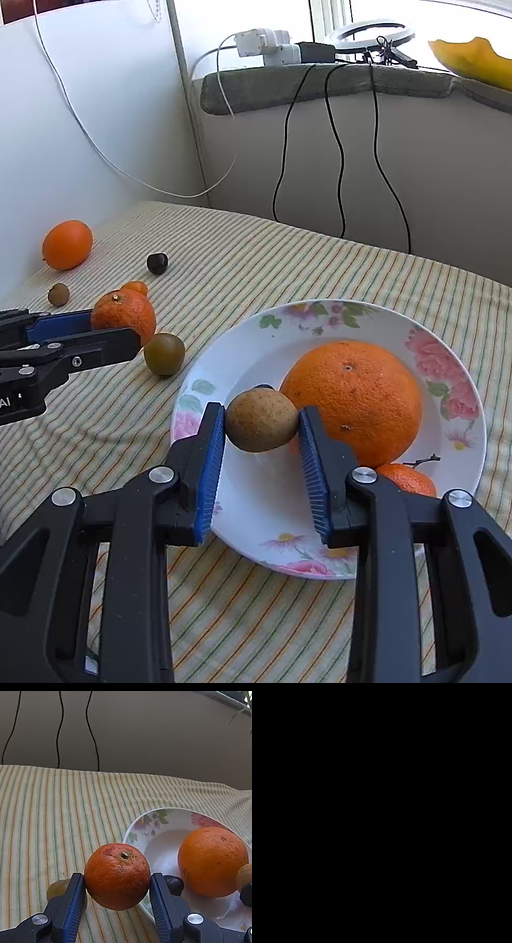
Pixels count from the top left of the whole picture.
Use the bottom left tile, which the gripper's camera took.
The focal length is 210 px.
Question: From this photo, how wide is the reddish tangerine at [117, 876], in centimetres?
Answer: 3.4 cm

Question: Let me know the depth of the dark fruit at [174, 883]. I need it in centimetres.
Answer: 17.9 cm

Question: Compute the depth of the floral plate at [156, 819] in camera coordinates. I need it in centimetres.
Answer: 24.0 cm

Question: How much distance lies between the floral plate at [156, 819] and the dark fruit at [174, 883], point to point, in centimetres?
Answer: 8.4 cm

